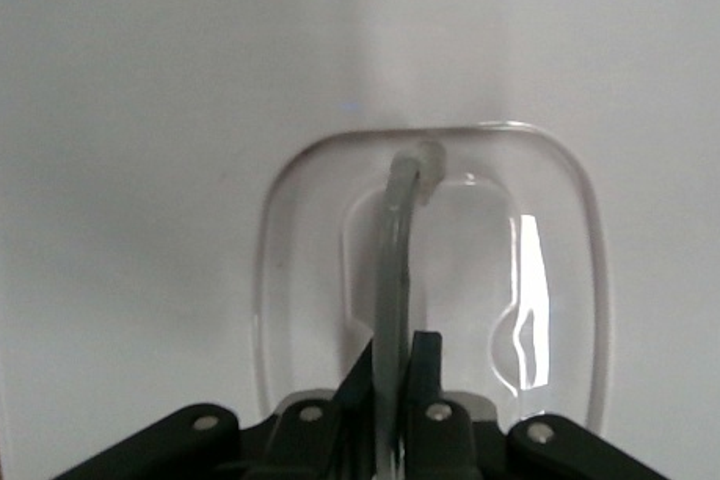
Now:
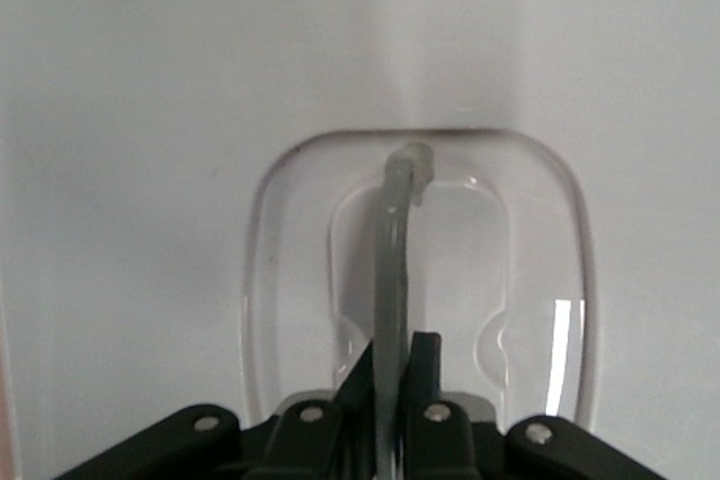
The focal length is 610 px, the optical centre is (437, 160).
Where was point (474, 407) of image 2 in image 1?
moved
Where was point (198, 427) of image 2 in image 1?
on the gripper
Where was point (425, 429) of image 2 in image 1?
on the gripper
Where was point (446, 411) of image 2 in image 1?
on the gripper
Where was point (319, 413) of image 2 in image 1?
on the gripper
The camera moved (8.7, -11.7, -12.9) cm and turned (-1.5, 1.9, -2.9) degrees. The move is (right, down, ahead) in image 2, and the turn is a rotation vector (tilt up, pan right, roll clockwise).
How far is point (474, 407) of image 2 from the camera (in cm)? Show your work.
Match in image 1: it moved, so can't triangulate
Depth ~ 17.1 cm
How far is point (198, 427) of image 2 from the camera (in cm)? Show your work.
Match in image 1: it moves with the camera, so can't triangulate
Depth ~ 11.1 cm
